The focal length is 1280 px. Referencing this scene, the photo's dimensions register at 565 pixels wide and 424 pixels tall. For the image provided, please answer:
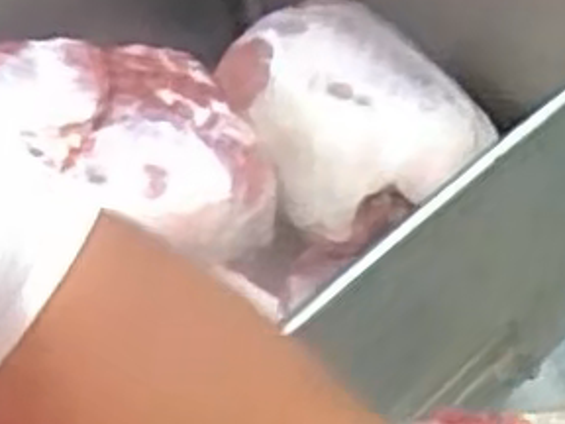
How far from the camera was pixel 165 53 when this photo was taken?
1.409 m

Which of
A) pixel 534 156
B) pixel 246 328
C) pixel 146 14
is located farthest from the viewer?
pixel 146 14

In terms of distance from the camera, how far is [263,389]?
396 mm

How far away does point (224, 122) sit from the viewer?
134.3cm

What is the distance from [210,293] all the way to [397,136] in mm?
940

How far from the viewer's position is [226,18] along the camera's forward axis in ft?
5.049

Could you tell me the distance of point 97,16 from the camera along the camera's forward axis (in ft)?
5.106

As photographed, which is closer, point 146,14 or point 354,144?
point 354,144

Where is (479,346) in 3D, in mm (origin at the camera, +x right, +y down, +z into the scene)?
(192, 131, 1240)

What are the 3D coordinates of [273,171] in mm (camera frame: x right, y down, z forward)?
(-9, -42, 1350)

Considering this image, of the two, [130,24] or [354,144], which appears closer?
[354,144]

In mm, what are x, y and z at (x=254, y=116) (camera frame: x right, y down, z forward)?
(-30, -101, 1365)

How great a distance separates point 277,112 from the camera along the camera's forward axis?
1.359 metres

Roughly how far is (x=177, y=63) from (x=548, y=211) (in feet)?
1.410

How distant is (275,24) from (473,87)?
0.231 m

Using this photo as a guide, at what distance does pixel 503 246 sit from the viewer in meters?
1.243

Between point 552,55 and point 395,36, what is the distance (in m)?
0.182

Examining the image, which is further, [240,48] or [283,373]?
[240,48]

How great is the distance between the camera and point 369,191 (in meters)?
1.336

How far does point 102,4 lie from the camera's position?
155.3 centimetres

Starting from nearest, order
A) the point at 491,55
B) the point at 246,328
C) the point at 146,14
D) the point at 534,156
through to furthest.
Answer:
the point at 246,328 < the point at 534,156 < the point at 491,55 < the point at 146,14

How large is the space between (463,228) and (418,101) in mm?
206

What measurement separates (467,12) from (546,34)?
0.108 m
